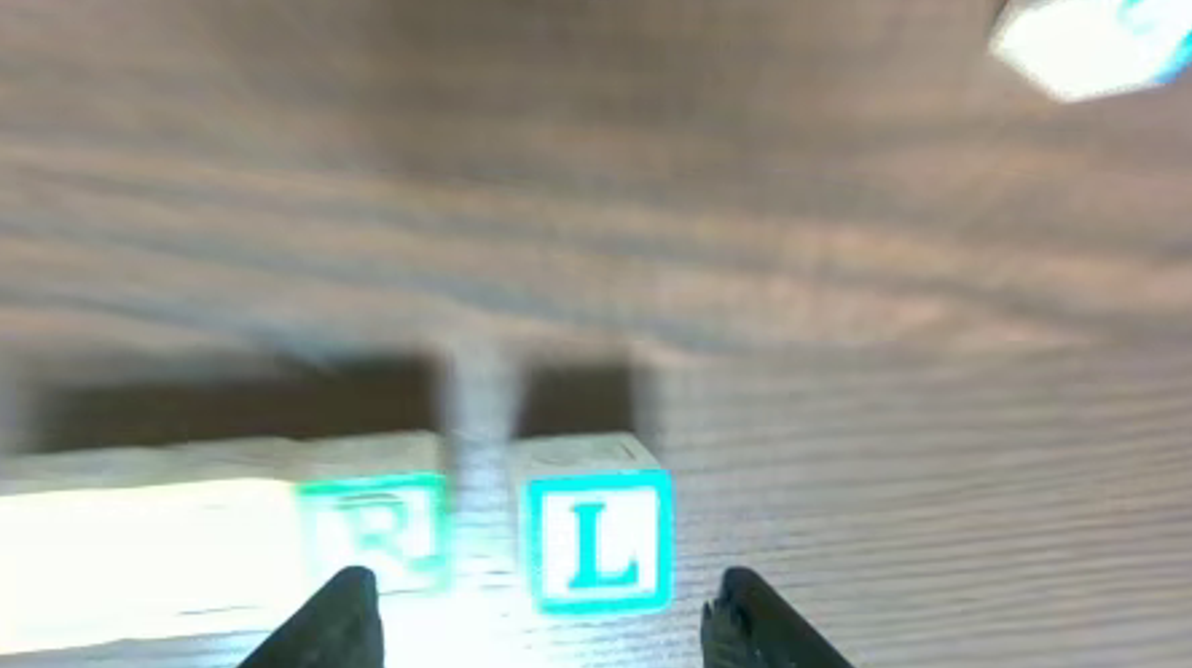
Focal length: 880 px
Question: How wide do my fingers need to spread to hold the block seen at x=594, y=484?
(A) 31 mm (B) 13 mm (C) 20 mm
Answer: A

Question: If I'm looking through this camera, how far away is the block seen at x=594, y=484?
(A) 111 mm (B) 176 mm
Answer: B

